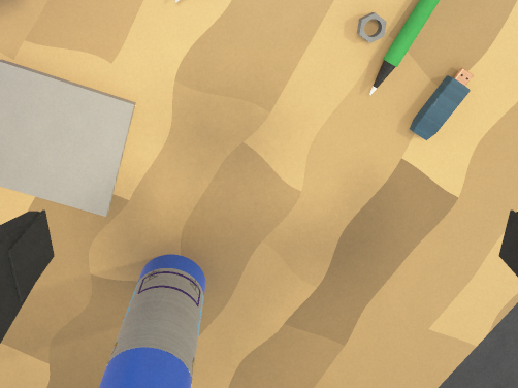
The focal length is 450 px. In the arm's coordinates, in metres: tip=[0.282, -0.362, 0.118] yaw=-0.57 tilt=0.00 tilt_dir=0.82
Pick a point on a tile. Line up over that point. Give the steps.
Tile: at (55, 138)
Where the gripper would land: (261, 83)
Gap right in the image ≈ -0.116 m
Gap up in the image ≈ -0.030 m
Image right, in the arm's axes = (cos(yaw), sin(yaw)) = (cos(-0.57), sin(-0.57)) = (0.842, -0.540)
Image up, in the arm's axes = (-sin(yaw), cos(yaw)) = (0.540, 0.842)
Move = gap right * image right + gap up * image up = -0.116 * (0.842, -0.540) + (-0.030) * (0.540, 0.842) = (-0.114, 0.037) m
New position = tip + move = (0.282, -0.362) + (-0.114, 0.037) = (0.168, -0.325) m
Length of the move = sqrt((-0.114)^2 + 0.037^2) = 0.120 m
Lined up before moving (within 0.02 m)? 0.120 >= 0.02, so no
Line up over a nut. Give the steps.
Nut: at (380, 29)
Where the gripper would land: (261, 83)
Gap right in the image ≈ 0.061 m
Gap up in the image ≈ 0.029 m
Image right, in the arm's axes = (cos(yaw), sin(yaw)) = (cos(-0.57), sin(-0.57)) = (0.842, -0.540)
Image up, in the arm's axes = (-sin(yaw), cos(yaw)) = (0.540, 0.842)
Move = gap right * image right + gap up * image up = 0.061 * (0.842, -0.540) + 0.029 * (0.540, 0.842) = (0.067, -0.009) m
New position = tip + move = (0.282, -0.362) + (0.067, -0.009) = (0.349, -0.371) m
Length of the move = sqrt(0.067^2 + (-0.009)^2) = 0.068 m
Lined up before moving (within 0.02 m)? 0.068 >= 0.02, so no
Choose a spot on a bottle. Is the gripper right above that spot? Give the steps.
Bottle: at (156, 340)
Where the gripper would land: (261, 83)
Gap right in the image ≈ -0.052 m
Gap up in the image ≈ -0.111 m
Image right, in the arm's axes = (cos(yaw), sin(yaw)) = (cos(-0.57), sin(-0.57)) = (0.842, -0.540)
Image up, in the arm's axes = (-sin(yaw), cos(yaw)) = (0.540, 0.842)
Move = gap right * image right + gap up * image up = -0.052 * (0.842, -0.540) + (-0.111) * (0.540, 0.842) = (-0.104, -0.065) m
New position = tip + move = (0.282, -0.362) + (-0.104, -0.065) = (0.178, -0.427) m
Length of the move = sqrt((-0.104)^2 + (-0.065)^2) = 0.123 m
Lined up (within 0.02 m)? 0.123 >= 0.02, so no
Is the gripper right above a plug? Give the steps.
Plug: at (441, 104)
Where the gripper would land: (261, 83)
Gap right in the image ≈ 0.098 m
Gap up in the image ≈ -0.010 m
Image right, in the arm's axes = (cos(yaw), sin(yaw)) = (cos(-0.57), sin(-0.57)) = (0.842, -0.540)
Image up, in the arm's axes = (-sin(yaw), cos(yaw)) = (0.540, 0.842)
Move = gap right * image right + gap up * image up = 0.098 * (0.842, -0.540) + (-0.010) * (0.540, 0.842) = (0.077, -0.061) m
New position = tip + move = (0.282, -0.362) + (0.077, -0.061) = (0.359, -0.423) m
Length of the move = sqrt(0.077^2 + (-0.061)^2) = 0.098 m
Lined up (within 0.02 m)? 0.098 >= 0.02, so no
